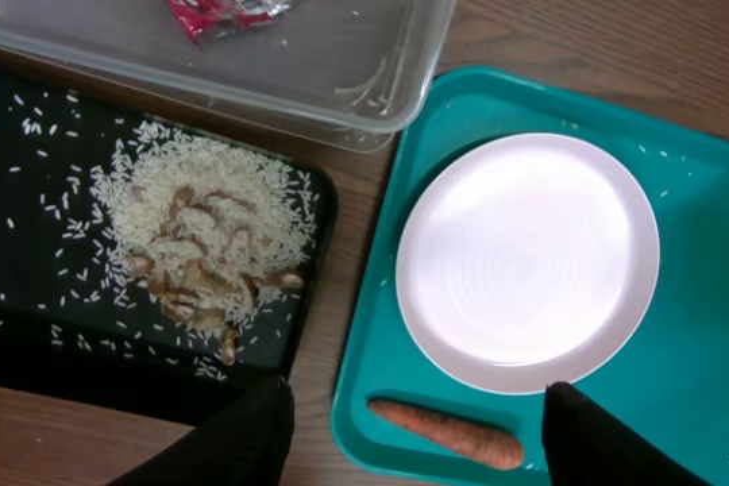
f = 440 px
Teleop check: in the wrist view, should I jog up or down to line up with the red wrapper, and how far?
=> up: 7.4 cm
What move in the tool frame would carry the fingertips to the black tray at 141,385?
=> left: 19.8 cm, then down: 15.5 cm, then forward: 16.3 cm
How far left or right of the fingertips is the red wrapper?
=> left: 10.7 cm
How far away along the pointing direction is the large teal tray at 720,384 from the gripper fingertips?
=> roughly 20.4 cm
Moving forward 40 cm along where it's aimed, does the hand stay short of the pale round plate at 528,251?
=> no
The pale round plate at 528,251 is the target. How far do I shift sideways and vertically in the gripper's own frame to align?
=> right: 7.7 cm, then down: 7.0 cm
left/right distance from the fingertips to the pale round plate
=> right: 7.7 cm
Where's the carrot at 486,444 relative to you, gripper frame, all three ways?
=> right: 5.0 cm, then down: 20.7 cm, then forward: 15.7 cm
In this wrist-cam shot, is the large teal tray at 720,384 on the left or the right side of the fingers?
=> right
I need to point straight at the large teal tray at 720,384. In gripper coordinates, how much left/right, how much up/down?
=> right: 25.1 cm, then down: 19.2 cm
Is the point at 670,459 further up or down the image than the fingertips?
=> down
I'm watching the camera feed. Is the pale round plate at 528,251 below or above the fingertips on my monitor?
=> above
